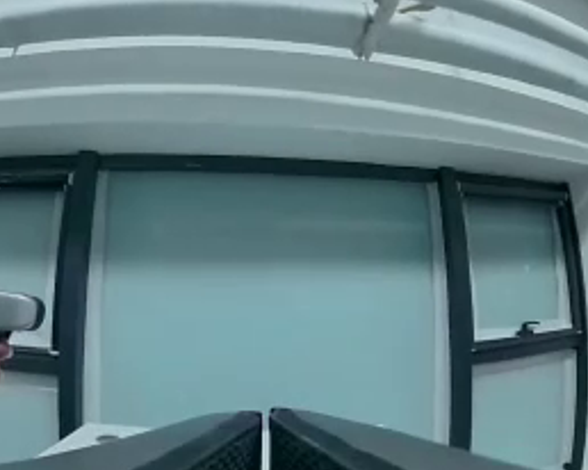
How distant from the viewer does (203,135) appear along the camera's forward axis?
4.387 ft

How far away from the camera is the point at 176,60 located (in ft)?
3.94

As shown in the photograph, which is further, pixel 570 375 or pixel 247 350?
pixel 570 375

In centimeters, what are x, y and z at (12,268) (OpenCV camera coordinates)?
(-126.7, 14.6, 127.5)

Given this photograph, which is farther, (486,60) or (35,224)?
(35,224)

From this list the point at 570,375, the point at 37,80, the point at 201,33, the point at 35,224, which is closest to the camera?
the point at 201,33

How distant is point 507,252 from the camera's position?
174.4 cm

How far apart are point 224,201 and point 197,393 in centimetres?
84.5

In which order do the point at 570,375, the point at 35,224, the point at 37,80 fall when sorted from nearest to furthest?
the point at 37,80
the point at 35,224
the point at 570,375

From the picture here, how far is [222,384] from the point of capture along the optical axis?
4.454 ft

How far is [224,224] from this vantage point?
59.40 inches

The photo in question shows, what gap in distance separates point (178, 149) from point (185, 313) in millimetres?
713

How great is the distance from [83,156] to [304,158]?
3.316ft

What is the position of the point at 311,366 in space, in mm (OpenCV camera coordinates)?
(78, 570, 1442)

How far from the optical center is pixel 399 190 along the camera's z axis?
5.603 ft

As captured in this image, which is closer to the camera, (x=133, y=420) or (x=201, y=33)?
(x=201, y=33)

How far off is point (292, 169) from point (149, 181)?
2.183 ft

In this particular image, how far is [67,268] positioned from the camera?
1.26 metres

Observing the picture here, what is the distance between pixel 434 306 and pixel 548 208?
1049 millimetres

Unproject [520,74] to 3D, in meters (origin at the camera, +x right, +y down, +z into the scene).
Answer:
(0.958, -0.674, 1.248)

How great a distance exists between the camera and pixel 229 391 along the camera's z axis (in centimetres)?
135.7

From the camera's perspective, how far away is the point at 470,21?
1.15m

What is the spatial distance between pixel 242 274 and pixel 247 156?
537 millimetres
